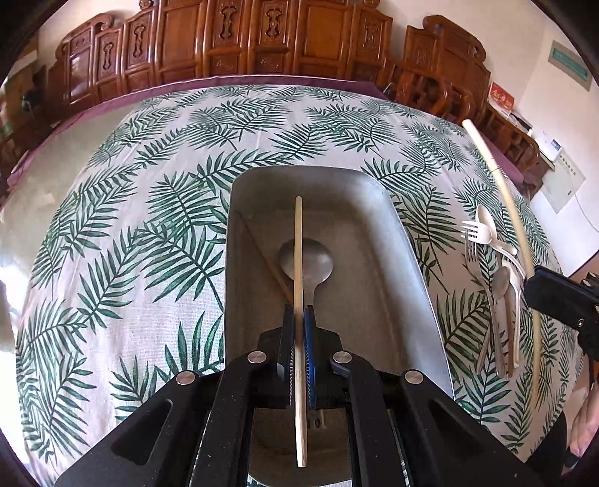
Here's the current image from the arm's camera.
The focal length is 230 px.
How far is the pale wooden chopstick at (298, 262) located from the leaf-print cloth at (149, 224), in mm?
162 mm
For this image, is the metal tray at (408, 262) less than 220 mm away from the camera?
yep
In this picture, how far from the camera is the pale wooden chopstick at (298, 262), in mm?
141 mm
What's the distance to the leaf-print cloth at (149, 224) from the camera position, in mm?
194 mm
